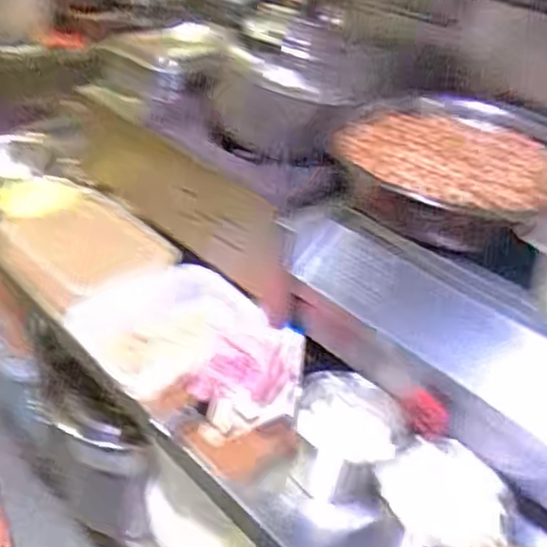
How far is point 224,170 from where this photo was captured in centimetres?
99.8

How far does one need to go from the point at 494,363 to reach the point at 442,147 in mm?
328

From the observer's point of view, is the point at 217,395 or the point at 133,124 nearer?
the point at 217,395

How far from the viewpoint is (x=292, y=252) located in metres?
0.89

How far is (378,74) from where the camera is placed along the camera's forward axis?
130.0 centimetres

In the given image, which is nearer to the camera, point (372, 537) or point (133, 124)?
point (372, 537)

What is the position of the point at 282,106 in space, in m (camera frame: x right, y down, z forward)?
(0.014, -0.250, 0.972)

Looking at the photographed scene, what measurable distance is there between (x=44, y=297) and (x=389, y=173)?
23.81 inches

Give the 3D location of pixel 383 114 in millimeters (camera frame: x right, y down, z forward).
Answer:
(165, -238, 971)

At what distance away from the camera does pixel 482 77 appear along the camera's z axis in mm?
1179

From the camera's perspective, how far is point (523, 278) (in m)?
0.74

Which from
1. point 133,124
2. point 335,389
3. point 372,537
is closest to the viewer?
point 372,537

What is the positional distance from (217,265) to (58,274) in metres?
0.25

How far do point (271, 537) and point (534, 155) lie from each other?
0.59 meters

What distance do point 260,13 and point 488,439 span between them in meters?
0.81

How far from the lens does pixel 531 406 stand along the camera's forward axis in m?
0.69

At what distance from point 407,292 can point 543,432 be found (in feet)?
0.77

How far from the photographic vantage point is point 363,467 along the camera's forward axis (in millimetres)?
774

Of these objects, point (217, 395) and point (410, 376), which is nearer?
point (410, 376)

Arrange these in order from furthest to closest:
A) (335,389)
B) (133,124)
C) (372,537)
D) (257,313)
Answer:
(133,124) > (257,313) > (335,389) > (372,537)

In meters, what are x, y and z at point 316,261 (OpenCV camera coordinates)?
(0.058, -0.017, 0.875)

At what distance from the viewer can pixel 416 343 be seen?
0.79m

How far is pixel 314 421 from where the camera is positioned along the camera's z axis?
85.2cm
